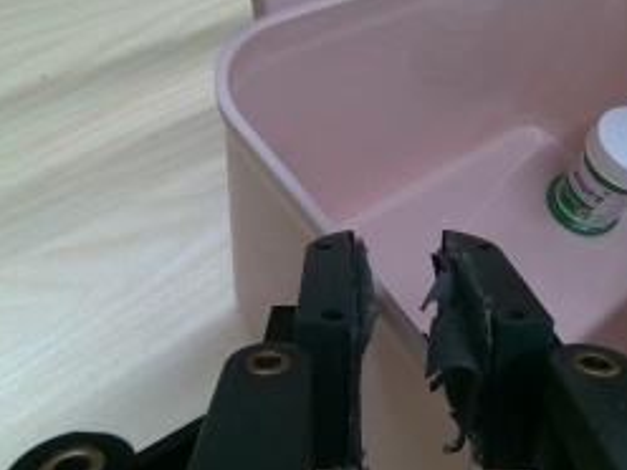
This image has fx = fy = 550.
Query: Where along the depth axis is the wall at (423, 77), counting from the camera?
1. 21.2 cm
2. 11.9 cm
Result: 1. 21.2 cm
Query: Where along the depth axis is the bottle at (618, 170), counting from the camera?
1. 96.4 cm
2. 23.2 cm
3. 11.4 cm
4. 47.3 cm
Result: 2. 23.2 cm
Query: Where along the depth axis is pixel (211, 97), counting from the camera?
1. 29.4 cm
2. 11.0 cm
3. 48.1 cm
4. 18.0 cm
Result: 1. 29.4 cm
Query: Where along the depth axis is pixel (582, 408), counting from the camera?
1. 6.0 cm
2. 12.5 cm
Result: 1. 6.0 cm
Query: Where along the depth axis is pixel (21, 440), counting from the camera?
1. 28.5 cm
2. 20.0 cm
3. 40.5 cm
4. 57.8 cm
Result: 2. 20.0 cm
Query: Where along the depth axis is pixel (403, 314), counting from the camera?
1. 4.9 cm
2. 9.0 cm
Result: 2. 9.0 cm
